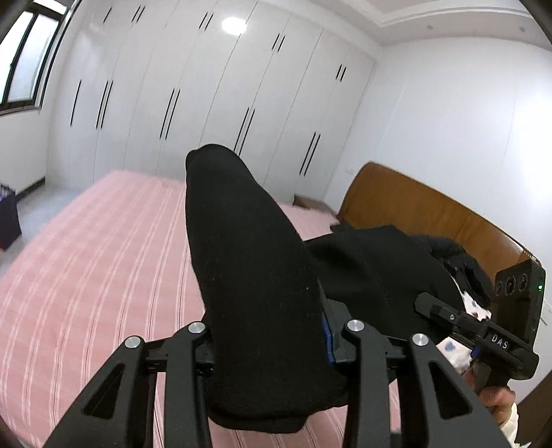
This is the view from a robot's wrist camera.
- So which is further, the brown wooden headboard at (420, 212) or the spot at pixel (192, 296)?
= brown wooden headboard at (420, 212)
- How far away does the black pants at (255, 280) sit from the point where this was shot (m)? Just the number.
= 0.09
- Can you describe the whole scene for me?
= This is a bright bedroom with white walls, a bed covered in a pink checked sheet, and a wooden headboard. Tall white wardrobes with dark handles line one side, and there is a window at the left. In the foreground, black gripper jaws hold up a piece of dark fabric, and a hand is partly visible at the right edge.
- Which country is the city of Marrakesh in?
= Marrakesh is in Morocco.
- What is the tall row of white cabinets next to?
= The white cabinets stand next to the bed.
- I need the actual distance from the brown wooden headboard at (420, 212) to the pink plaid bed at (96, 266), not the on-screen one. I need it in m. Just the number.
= 1.60
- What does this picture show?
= It shows a black gripper holding dark clothing above a pink checked bed in a white-walled bedroom.
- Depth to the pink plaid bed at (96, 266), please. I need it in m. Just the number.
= 0.47
